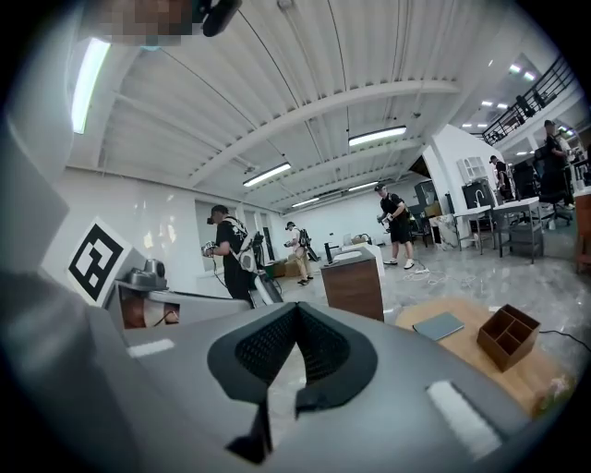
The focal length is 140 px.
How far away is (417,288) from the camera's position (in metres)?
1.452

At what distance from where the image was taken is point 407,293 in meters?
1.462

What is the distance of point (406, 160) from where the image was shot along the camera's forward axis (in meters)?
3.279

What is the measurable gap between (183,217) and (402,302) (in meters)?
3.953

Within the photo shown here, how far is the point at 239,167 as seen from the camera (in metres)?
2.669

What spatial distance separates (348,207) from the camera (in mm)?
4370

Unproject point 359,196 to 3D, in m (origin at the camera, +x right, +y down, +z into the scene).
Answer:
(2.019, -1.236, 4.295)

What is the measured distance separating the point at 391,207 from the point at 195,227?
401.8 centimetres

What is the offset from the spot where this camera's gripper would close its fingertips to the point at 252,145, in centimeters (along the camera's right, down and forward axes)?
(-71.5, -145.5, 183.6)

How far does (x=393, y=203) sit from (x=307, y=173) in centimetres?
221.0

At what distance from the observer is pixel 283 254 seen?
14.631ft

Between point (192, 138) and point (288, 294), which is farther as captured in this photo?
point (288, 294)

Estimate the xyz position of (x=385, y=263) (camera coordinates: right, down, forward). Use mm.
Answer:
(1987, 680, 2846)

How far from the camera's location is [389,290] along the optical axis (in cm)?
172.4

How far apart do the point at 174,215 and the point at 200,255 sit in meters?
0.988

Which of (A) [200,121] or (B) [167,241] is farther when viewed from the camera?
(B) [167,241]

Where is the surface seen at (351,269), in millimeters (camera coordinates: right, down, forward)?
(423, 282, 1054)

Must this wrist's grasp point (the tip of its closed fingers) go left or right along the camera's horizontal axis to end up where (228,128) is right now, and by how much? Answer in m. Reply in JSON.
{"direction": "left", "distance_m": 1.043}

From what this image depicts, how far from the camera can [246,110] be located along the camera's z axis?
1.463 m

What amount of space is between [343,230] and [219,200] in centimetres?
382.1

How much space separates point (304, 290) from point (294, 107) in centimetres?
313.8

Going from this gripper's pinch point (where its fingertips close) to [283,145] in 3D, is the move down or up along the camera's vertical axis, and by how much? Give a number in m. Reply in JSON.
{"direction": "up", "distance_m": 1.727}

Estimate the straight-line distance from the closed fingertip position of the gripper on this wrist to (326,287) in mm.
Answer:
1129

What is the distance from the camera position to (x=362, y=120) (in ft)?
6.449

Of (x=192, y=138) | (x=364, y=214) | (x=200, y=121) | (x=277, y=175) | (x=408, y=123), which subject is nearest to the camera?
(x=200, y=121)

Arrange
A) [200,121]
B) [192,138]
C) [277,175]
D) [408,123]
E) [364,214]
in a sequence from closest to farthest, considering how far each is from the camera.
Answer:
1. [200,121]
2. [192,138]
3. [408,123]
4. [277,175]
5. [364,214]

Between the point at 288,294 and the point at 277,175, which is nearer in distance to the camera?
the point at 288,294
